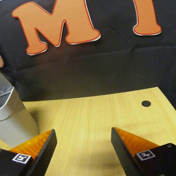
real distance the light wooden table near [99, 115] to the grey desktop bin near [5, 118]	42.3 centimeters
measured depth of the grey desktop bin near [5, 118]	29.6 centimeters
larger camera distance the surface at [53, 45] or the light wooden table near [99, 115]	the light wooden table near [99, 115]
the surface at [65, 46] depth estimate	44.9 centimeters
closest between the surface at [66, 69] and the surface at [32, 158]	the surface at [32, 158]
